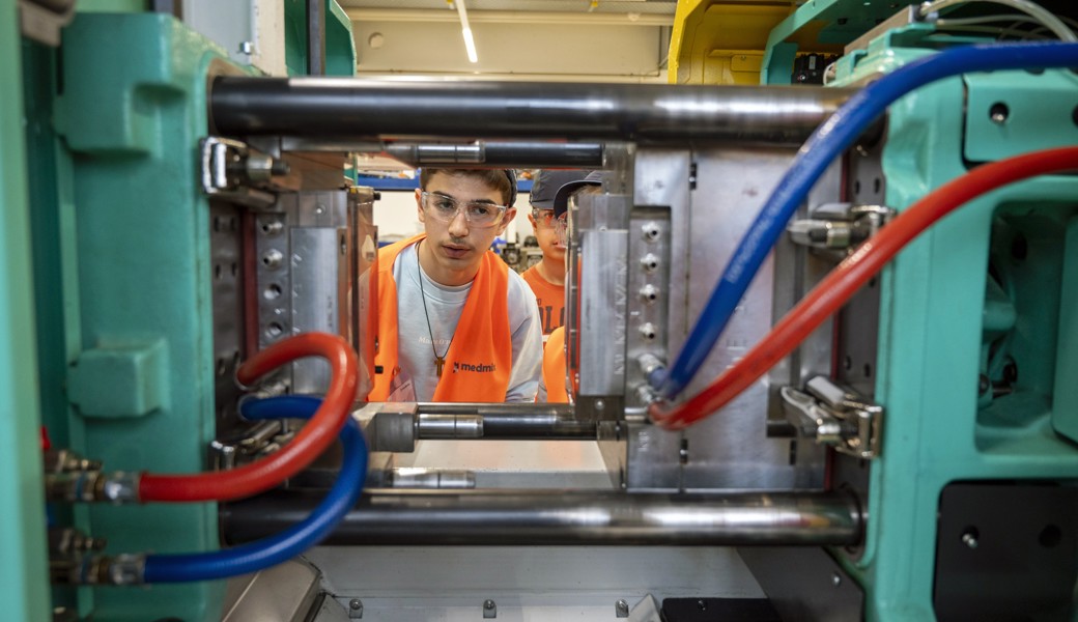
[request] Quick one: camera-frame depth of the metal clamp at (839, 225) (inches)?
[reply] Approx. 35.6 inches
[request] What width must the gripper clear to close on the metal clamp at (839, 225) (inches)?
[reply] Approx. 2.2 inches
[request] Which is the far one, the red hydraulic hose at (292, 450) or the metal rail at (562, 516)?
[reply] The metal rail
